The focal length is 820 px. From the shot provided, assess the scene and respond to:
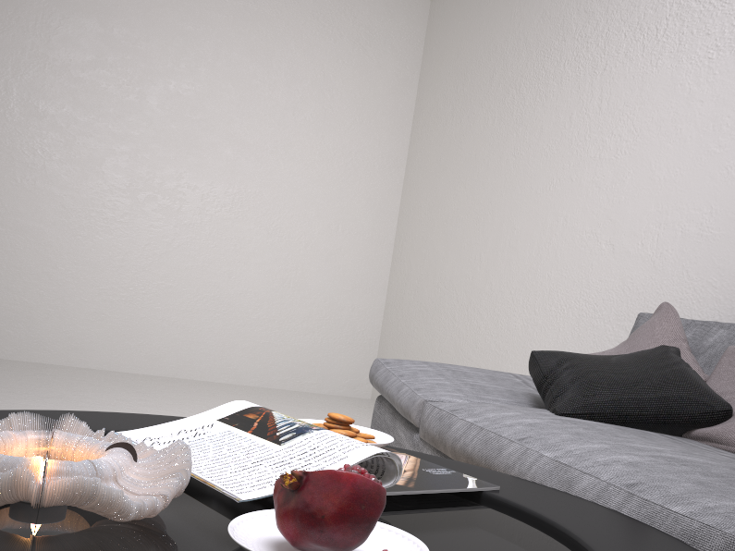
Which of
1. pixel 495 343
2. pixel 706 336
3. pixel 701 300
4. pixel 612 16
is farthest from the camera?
pixel 495 343

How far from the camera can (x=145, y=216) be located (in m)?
5.35

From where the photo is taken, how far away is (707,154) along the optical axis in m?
2.88

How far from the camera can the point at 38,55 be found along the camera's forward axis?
514 cm

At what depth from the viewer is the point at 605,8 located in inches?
145

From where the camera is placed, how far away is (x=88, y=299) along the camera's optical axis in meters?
5.25

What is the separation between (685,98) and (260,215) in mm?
3192

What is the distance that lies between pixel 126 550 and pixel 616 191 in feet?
10.1

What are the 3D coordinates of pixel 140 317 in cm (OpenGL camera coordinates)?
(-147, -27, -535)

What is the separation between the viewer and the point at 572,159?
3.74m

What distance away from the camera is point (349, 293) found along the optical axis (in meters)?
5.78

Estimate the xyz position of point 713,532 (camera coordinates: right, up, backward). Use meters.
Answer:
(0.46, -0.34, -1.06)

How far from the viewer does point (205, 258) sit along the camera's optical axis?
5473 mm

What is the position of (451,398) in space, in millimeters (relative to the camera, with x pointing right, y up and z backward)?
(215, -315, -2084)

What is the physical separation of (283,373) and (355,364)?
0.52 m

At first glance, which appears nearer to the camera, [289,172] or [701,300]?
[701,300]

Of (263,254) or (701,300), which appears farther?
(263,254)

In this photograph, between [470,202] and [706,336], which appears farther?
[470,202]

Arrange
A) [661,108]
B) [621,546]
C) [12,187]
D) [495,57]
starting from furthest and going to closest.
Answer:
[12,187] → [495,57] → [661,108] → [621,546]

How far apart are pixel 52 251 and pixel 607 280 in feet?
11.4

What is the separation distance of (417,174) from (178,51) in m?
1.77

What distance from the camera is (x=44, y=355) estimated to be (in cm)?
517

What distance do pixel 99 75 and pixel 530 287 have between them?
3114 millimetres
